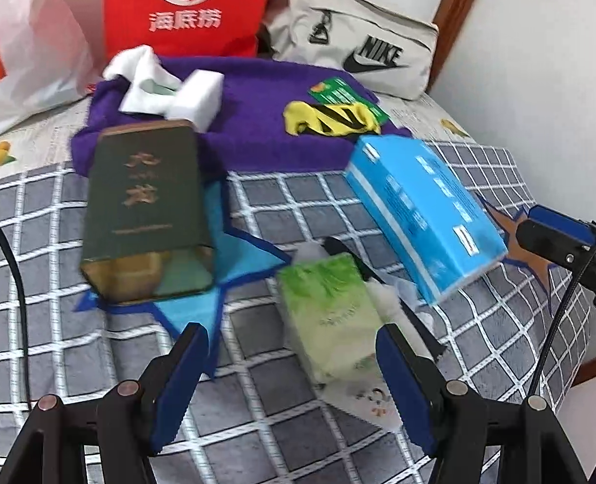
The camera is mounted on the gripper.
For this photo, is the spot at pixel <47, 163> or the dark green tin at <146, 210> closer to the camera? Reply in plain English.
The dark green tin at <146, 210> is closer to the camera.
Does the spot at pixel <359, 122> lie beyond 100 mm of the camera? Answer yes or no.
Yes.
How far does the camera sit from the spot at pixel <240, 337>? A rough figure will do. Reply in plain English.
Roughly 183 mm from the viewpoint.
does the spot at pixel <361, 144> sit further than 100 mm away from the lens
Answer yes or no.
Yes.
Give me the direct distance from the dark green tin at <146, 210> to the spot at pixel <240, 337>. A rough figure will do. Reply in plain English.
About 97 mm apart.
Camera distance of the spot at pixel <102, 39>? A rough figure will do. Reply in plain English.
291 mm from the camera.
Distance between the spot at pixel <361, 144> and the spot at pixel <47, 163> please
A rough figure will do. Reply in plain English.
They're about 323 mm apart.
